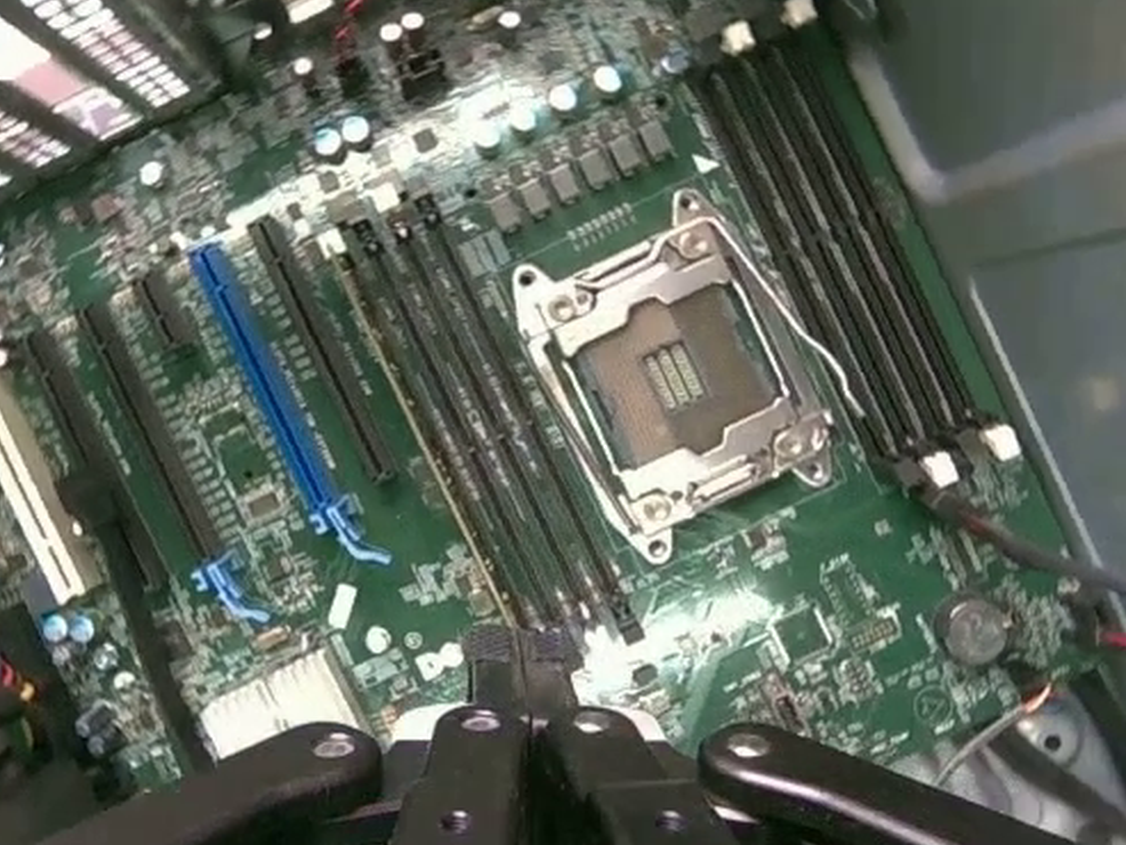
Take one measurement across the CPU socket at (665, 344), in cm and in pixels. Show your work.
Actual size ≈ 8.4 cm
Endpoints: (622, 252), (736, 494)
Size in pixels = sqrt((736 - 622)^2 + (494 - 252)^2) = 268 px
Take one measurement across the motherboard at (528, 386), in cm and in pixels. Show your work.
Actual size ≈ 31.2 cm
Endpoints: (30, 608), (913, 216)
Size in pixels = sqrt((913 - 30)^2 + (608 - 216)^2) = 966 px
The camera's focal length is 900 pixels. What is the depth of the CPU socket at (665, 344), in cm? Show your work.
Depth = focal length * actual size / size in pixels = 900 * 8.4 / 268 = 28.2 cm
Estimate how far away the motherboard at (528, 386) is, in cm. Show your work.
Depth = focal length * actual size / size in pixels = 900 * 31.2 / 966 = 29.1 cm
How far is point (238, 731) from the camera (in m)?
0.28
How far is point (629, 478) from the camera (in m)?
0.28
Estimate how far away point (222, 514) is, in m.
0.29
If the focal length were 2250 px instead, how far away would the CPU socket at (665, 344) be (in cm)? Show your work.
Depth = focal length * actual size / size in pixels = 2250 * 8.4 / 268 = 70.5 cm
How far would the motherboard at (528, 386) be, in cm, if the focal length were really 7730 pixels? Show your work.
Depth = focal length * actual size / size in pixels = 7730 * 31.2 / 966 = 249.7 cm
